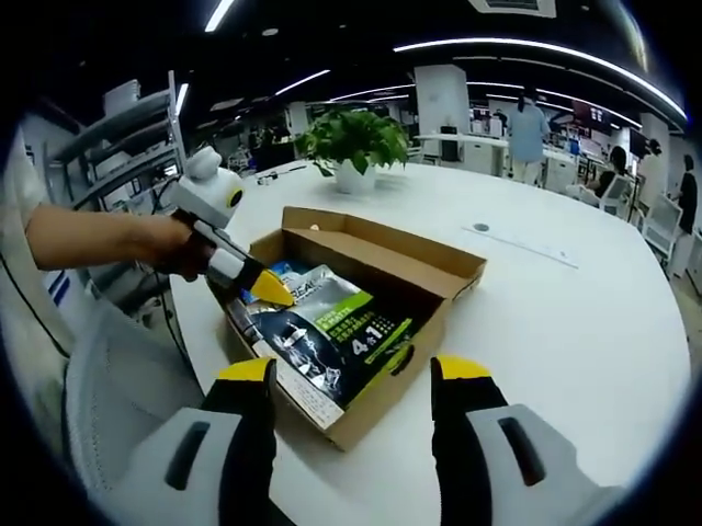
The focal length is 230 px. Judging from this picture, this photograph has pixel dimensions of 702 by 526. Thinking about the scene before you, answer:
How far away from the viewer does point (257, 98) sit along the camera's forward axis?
15.731ft

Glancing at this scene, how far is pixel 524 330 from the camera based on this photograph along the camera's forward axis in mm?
236

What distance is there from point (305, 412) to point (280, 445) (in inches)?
3.21

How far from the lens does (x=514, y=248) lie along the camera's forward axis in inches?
15.46

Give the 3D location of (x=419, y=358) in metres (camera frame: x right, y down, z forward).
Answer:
(0.063, 0.094, 0.197)

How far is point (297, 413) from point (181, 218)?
241 mm

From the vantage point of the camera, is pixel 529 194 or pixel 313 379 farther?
pixel 529 194

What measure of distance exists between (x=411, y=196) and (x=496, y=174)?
9.285ft

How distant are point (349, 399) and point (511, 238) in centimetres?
47.3

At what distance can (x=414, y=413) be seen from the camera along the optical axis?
0.613 feet

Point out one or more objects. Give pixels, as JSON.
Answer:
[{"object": "white table", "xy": [570, 318]}]

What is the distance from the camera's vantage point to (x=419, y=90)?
433.6 centimetres

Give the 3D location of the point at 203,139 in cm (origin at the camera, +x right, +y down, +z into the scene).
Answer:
(-406.2, -326.1, 473.3)

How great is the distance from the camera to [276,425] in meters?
0.19

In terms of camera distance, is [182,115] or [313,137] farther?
[182,115]

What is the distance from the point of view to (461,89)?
399.2 cm

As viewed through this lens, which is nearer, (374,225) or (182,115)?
(374,225)

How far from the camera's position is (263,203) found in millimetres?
840
